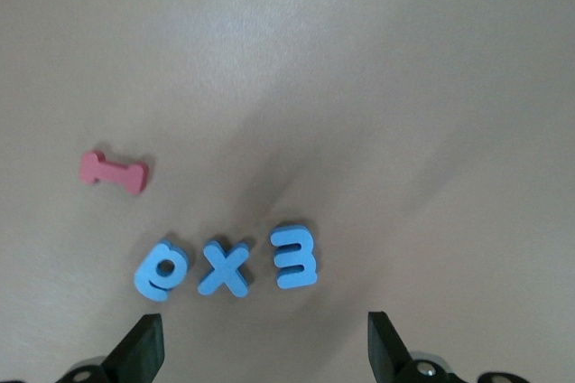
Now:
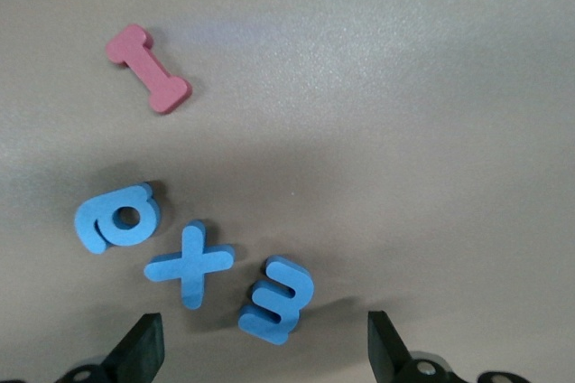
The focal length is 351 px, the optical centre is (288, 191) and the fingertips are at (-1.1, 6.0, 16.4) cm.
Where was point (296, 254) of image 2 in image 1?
[286, 219]
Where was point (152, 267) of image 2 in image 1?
[202, 287]
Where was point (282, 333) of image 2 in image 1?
[311, 274]
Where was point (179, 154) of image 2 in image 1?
[168, 208]
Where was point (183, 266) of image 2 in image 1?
[220, 274]
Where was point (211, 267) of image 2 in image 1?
[237, 263]
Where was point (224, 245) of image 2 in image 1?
[236, 244]
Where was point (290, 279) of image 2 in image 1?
[291, 238]
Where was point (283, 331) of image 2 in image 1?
[311, 273]
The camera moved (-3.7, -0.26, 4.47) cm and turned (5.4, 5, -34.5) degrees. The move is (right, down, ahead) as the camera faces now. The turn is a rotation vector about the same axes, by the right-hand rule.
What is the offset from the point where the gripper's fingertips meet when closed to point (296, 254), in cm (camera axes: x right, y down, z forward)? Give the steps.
In image 1: (286, 219)
Lens distortion: small
With the camera's turn undone = (286, 219) rotated by (-5.4, -5, 34.5) degrees = (231, 236)
Disparity in x = 231 - 296 = -65 px
Pixels from centre = 231 - 288 = -57 px
Depth = (focal length * move right - pixels from centre * move ahead) / disparity = (351 * (-3.7) - (-57) * 4.47) / (-65) = (-1298.7 - (-254.79)) / (-65) = -1043.91 / (-65) = 16.1 cm
Right of the camera = (x - centre x) * depth / focal length = (296 - 288) * 16.1 / 351 = 0.4 cm
Down from the camera = (y - centre y) * depth / focal length = (254 - 191) * 16.1 / 351 = 2.9 cm
From the fingertips = (right, down, depth) - fingertips = (0.4, 2.9, 16.1) - (-1.1, 6.0, 16.4) = (1.5, -3.1, -0.3) cm
Would the fingertips close on that exact spot? no
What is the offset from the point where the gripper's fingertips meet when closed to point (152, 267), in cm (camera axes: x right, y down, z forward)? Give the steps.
In image 1: (202, 287)
Lens distortion: small
With the camera's turn undone = (202, 287) rotated by (-5.4, -5, 34.5) degrees = (116, 246)
Disparity in x = 116 - 152 = -36 px
Pixels from centre = 116 - 288 = -172 px
Depth = (focal length * move right - pixels from centre * move ahead) / disparity = (351 * (-3.7) - (-172) * 4.47) / (-36) = (-1298.7 - (-768.84)) / (-36) = -529.86 / (-36) = 14.7 cm
Right of the camera = (x - centre x) * depth / focal length = (152 - 288) * 14.7 / 351 = -5.7 cm
Down from the camera = (y - centre y) * depth / focal length = (267 - 191) * 14.7 / 351 = 3.2 cm
From the fingertips = (right, down, depth) - fingertips = (-5.7, 3.2, 14.7) - (-1.1, 6.0, 16.4) = (-4.6, -2.8, -1.7) cm
Would the fingertips close on that exact spot? no
